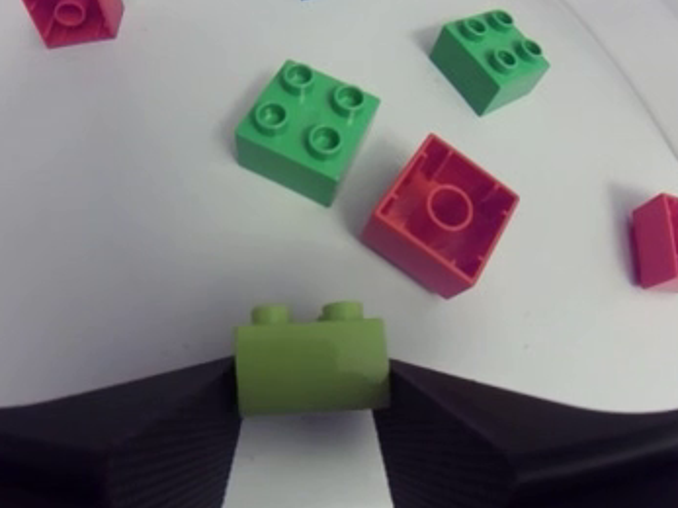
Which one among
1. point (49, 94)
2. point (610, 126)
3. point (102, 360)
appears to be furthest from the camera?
point (610, 126)

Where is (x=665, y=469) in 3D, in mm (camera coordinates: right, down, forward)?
(49, 32, 47)

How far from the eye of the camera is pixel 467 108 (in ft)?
0.50

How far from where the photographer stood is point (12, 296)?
110 millimetres

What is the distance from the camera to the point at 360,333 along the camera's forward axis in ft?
0.39

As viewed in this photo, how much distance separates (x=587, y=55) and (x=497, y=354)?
0.15 m

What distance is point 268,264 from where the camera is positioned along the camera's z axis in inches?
4.94

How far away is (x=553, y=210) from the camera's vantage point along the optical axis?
0.15m

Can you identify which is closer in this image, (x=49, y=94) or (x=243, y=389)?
(x=243, y=389)

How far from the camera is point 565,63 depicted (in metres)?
0.17

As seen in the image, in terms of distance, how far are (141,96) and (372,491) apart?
0.476ft

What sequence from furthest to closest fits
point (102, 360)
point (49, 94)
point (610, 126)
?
1. point (610, 126)
2. point (49, 94)
3. point (102, 360)

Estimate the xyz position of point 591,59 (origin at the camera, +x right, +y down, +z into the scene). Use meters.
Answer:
(0.124, -0.094, 0.177)

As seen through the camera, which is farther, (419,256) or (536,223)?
(536,223)

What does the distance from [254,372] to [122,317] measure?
41 mm

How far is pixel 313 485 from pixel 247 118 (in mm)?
103

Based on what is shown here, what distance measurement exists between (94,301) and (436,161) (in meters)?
0.11

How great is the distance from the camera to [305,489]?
0.11m

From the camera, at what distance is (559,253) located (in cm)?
14.1

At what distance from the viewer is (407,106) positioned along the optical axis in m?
0.15

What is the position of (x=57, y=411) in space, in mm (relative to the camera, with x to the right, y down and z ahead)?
(-47, 27, 61)

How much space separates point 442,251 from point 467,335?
1.09 inches

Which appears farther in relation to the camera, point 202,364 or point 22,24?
point 22,24
